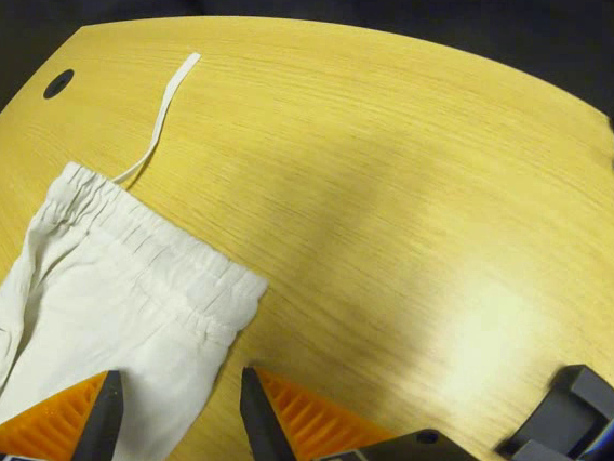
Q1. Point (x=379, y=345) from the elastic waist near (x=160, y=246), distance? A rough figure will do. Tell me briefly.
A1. roughly 14 cm

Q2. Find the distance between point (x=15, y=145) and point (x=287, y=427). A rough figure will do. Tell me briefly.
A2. Looks like 44 cm.

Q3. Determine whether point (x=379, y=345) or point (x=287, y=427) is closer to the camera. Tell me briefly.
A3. Point (x=287, y=427), it seems.

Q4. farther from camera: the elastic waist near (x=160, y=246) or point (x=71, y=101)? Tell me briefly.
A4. Point (x=71, y=101), I'd say.

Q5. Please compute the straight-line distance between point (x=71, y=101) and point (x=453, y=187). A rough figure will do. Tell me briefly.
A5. Looks like 39 cm.

